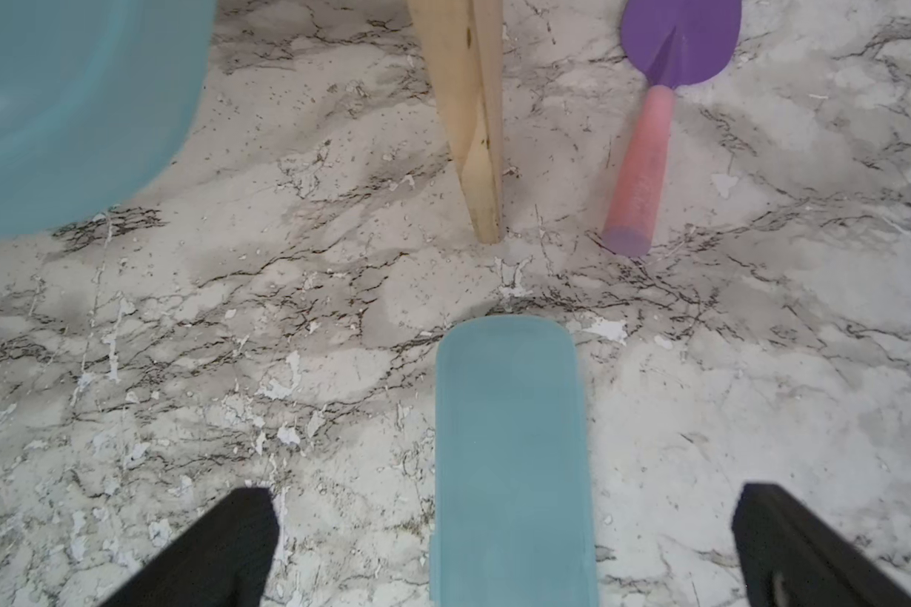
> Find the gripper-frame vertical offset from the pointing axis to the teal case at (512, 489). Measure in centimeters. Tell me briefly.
Move 12.3 centimetres down.
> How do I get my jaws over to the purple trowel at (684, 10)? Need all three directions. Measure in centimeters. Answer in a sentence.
For the tool tip to get to the purple trowel at (684, 10), move it 12.2 centimetres to the right, 6.7 centimetres up and 28.5 centimetres forward.
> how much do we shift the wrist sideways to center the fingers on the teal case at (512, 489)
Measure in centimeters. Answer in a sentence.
The left/right displacement of the teal case at (512, 489) relative to the tool tip is 0.9 centimetres to the right.
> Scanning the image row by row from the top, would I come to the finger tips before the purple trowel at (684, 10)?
No.
